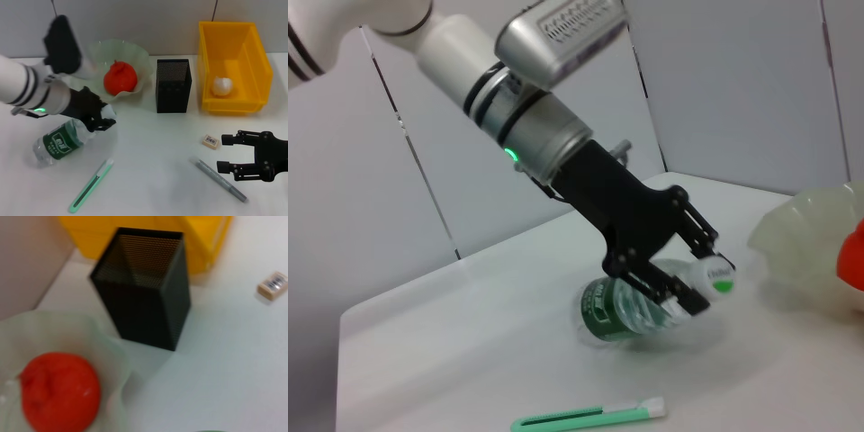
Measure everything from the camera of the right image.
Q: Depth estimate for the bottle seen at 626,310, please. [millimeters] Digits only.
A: 467
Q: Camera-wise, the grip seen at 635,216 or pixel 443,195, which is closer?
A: grip seen at 635,216
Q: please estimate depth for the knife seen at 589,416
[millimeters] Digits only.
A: 429
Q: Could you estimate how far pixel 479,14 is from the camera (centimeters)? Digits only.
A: 84.1
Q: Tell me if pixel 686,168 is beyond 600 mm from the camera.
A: Yes.
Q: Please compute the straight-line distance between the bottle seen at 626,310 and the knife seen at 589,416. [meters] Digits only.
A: 0.090
